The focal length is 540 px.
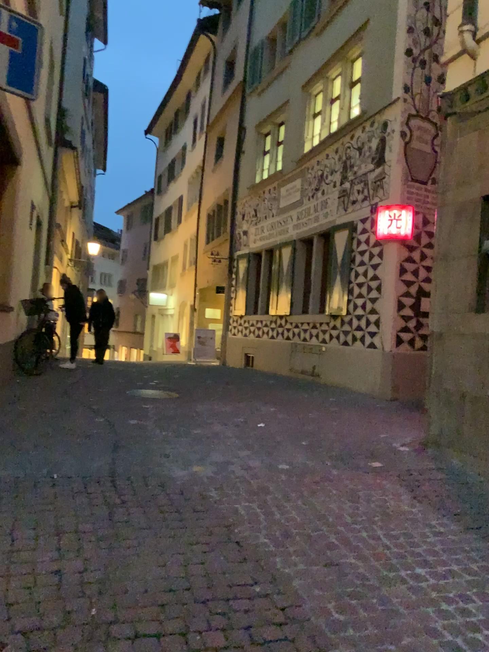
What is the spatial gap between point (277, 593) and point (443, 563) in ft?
3.41

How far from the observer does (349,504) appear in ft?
12.2

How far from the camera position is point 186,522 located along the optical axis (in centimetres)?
317

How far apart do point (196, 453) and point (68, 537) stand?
1.86 metres

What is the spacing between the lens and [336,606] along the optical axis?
248cm

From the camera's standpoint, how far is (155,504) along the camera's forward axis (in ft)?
11.0

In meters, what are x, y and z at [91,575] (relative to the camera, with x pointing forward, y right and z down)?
(2.45, -0.69, 1.16)

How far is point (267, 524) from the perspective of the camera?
326cm

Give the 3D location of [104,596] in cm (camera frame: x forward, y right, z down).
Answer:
(231, -59, 118)

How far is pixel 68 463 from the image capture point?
3.87 m

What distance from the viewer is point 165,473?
393 centimetres

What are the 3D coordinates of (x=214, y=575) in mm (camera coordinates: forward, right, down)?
(2602, -143, 1237)

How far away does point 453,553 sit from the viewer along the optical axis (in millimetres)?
3098

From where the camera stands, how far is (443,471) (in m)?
4.69
